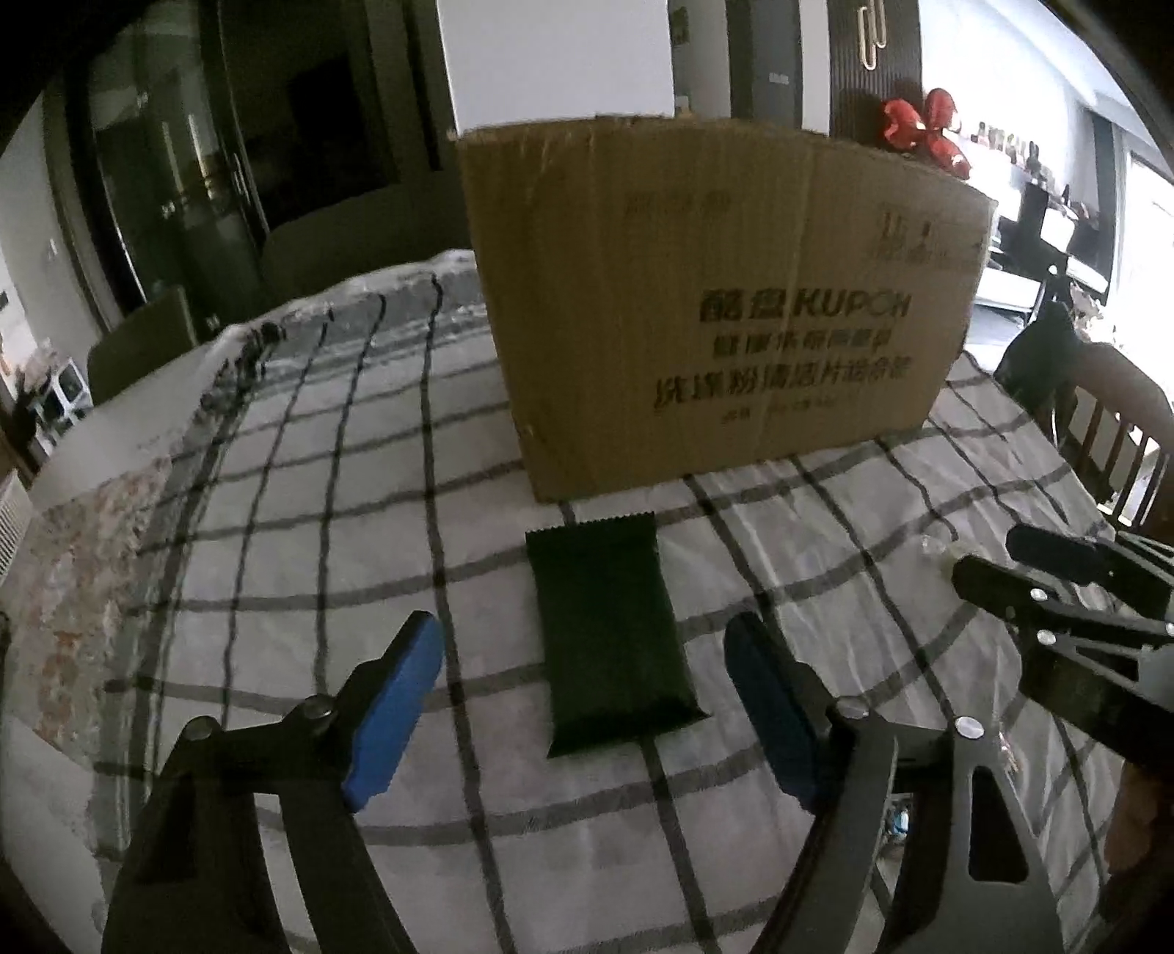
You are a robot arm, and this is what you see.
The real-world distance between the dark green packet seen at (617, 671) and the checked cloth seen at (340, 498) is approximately 17.1 cm.
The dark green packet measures 4.7 cm across.
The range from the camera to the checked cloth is 21.8 cm.
